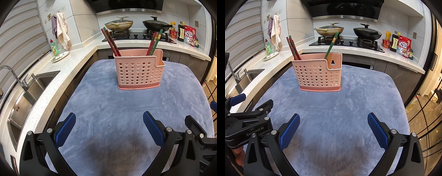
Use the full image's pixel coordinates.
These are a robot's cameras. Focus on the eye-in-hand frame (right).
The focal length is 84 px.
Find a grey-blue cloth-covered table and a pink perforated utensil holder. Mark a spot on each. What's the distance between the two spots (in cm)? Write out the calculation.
Grey-blue cloth-covered table: pixel (347, 105), depth ≈ 30.4 cm
Pink perforated utensil holder: pixel (318, 74), depth ≈ 29.7 cm
Offset in the image plane ≈ 15.6 cm
Depth offset = 30.4 − 29.7 = 0.7 cm
Total distance = √(offset in the image plane² + depth offset²) = √(15.6² + 0.7²) = 15.6 cm
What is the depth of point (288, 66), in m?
0.575
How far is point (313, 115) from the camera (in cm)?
27.5
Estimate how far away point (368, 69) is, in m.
0.502
